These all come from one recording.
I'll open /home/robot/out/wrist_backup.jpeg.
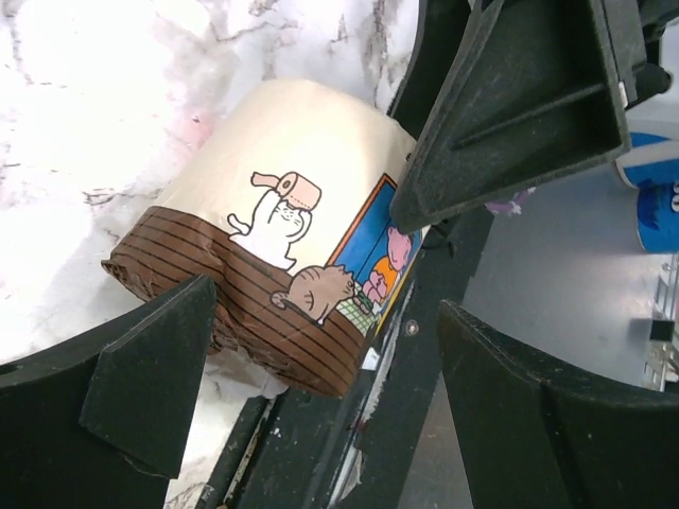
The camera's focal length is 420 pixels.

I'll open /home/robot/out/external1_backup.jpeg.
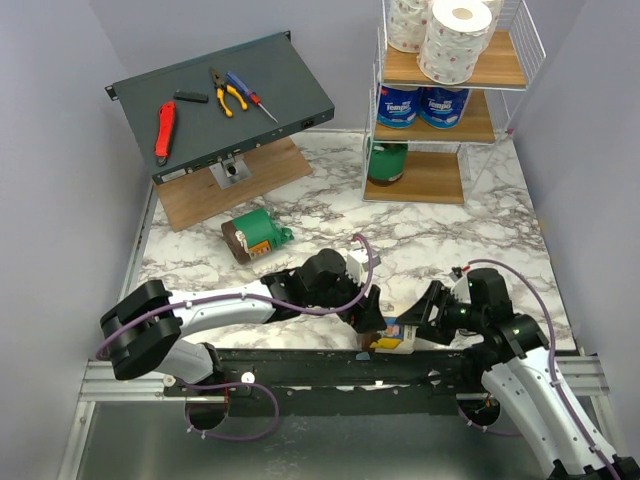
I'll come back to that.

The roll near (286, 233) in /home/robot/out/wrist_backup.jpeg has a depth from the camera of 152 mm.
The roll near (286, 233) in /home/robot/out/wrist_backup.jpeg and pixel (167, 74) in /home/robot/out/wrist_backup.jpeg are 140 mm apart.
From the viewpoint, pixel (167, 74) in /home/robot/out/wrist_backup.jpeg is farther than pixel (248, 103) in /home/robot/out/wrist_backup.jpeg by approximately 42 mm.
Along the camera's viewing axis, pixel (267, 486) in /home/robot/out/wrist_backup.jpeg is 250 mm out.
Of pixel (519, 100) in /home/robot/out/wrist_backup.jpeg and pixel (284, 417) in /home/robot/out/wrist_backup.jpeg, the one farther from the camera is pixel (284, 417) in /home/robot/out/wrist_backup.jpeg.
